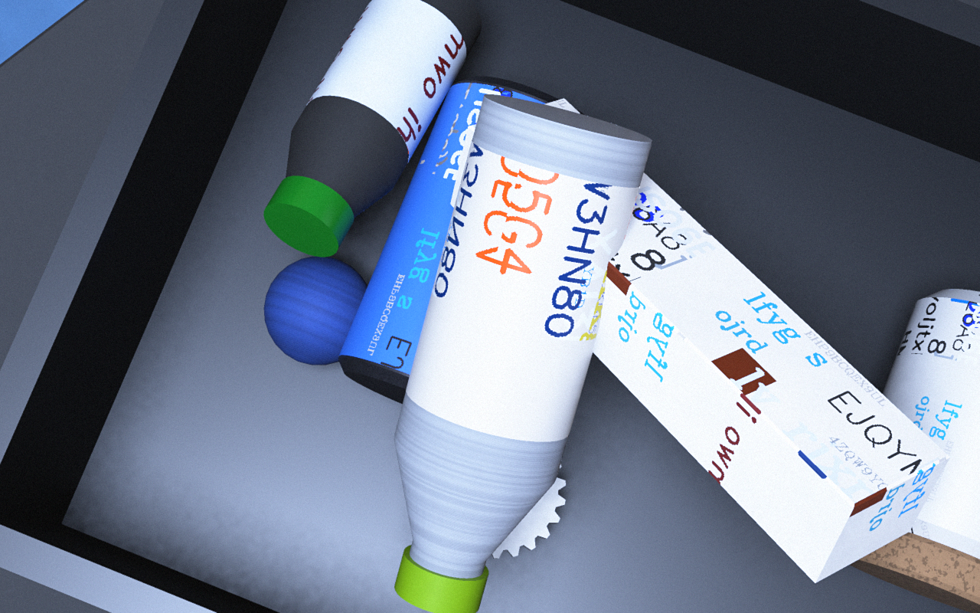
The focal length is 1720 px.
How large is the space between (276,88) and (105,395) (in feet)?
0.473

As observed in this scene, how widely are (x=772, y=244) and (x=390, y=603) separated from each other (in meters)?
0.212

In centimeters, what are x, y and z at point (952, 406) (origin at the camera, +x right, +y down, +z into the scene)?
(16.8, 3.6, 62.5)

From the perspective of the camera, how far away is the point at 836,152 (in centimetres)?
71.0

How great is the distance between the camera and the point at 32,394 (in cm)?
57.7

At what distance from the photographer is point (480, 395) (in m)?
0.546

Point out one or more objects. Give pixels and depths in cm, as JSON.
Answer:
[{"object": "ball", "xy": [313, 308], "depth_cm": 65.5}, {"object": "box", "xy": [756, 391], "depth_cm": 51.8}]

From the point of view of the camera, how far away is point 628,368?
1.827ft

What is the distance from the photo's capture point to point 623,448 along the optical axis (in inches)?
27.21

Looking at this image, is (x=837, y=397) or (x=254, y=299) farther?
(x=254, y=299)

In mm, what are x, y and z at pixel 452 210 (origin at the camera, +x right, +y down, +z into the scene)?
(-14, -35, 631)

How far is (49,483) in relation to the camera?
2.110ft

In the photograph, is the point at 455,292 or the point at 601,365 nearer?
the point at 455,292

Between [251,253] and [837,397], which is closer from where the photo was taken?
[837,397]

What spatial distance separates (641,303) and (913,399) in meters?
0.148

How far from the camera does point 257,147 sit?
0.708 metres

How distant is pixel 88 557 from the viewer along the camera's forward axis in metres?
0.579
